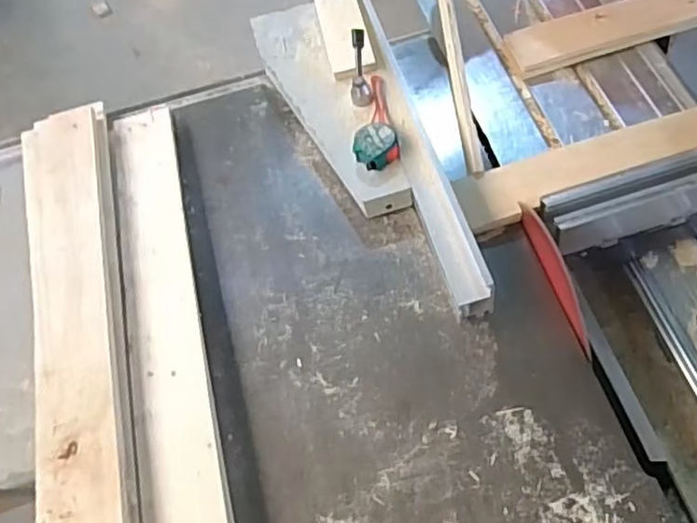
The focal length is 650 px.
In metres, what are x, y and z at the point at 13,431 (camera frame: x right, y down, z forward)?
(-0.390, 0.203, 0.844)

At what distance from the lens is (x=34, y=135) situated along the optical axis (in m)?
1.009

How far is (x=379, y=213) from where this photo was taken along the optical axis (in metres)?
0.943

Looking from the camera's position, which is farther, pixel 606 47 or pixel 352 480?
pixel 606 47

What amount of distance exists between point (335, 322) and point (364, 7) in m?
0.537

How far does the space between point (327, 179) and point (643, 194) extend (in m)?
0.464

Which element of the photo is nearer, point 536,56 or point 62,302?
point 62,302

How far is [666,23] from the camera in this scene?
103.8 centimetres

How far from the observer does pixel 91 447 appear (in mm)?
742

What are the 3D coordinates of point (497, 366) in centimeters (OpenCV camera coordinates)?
(19.4, 13.4, 80.4)

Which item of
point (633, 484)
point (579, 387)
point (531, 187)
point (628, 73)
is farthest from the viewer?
point (628, 73)

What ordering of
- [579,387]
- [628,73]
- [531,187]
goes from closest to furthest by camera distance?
[579,387] → [531,187] → [628,73]

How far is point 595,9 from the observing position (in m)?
1.080

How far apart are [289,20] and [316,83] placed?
0.544 feet

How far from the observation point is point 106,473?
0.725 metres

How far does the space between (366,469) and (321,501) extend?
6.1 centimetres

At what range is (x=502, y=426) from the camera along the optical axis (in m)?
0.760

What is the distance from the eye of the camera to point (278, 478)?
2.536 ft

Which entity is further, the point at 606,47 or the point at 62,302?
the point at 606,47

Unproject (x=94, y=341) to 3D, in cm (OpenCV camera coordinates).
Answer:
(-29.0, 9.5, 81.9)

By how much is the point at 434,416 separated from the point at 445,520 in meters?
0.122

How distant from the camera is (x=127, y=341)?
84.4 cm

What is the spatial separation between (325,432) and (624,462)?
0.356m
